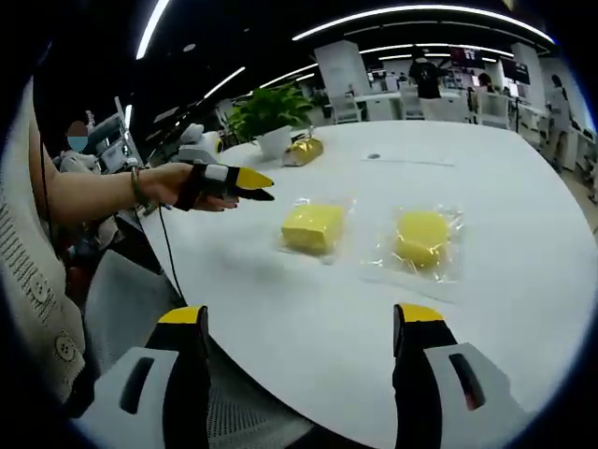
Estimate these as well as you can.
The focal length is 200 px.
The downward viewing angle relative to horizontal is 34 deg.
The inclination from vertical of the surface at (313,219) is 89 deg.
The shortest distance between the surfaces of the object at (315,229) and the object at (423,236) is 9 centimeters.
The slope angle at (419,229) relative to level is 10 deg.
